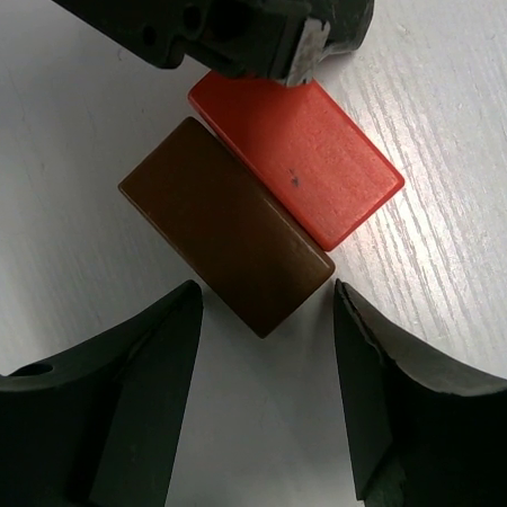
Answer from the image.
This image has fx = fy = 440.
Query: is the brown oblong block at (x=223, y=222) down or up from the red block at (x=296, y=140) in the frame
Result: down
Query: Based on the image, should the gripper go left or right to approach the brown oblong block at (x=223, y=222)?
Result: left
